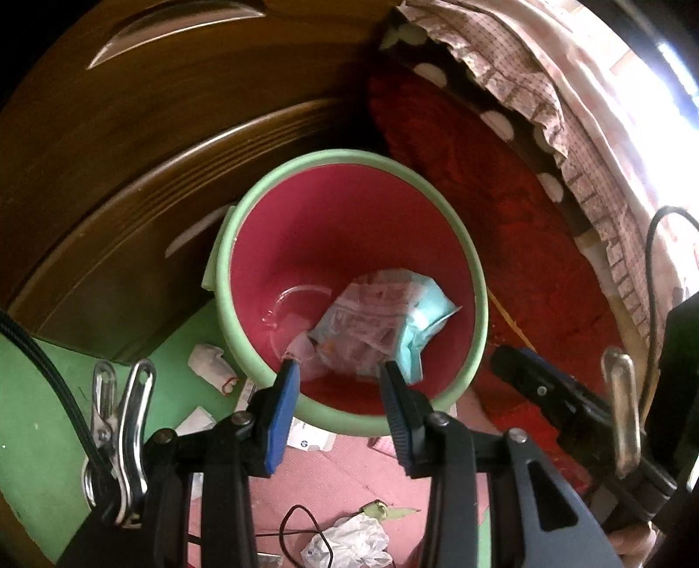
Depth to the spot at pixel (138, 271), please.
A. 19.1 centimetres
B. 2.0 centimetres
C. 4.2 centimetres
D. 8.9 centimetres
A
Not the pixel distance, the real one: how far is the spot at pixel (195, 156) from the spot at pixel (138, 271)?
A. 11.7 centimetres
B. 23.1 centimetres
A
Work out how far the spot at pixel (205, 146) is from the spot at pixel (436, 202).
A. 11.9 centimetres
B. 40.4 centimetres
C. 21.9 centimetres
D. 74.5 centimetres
C
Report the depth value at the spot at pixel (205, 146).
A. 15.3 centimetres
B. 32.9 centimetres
A
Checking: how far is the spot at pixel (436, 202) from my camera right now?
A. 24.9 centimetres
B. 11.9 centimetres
A
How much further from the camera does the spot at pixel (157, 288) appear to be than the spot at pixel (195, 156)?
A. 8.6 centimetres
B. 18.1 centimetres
A
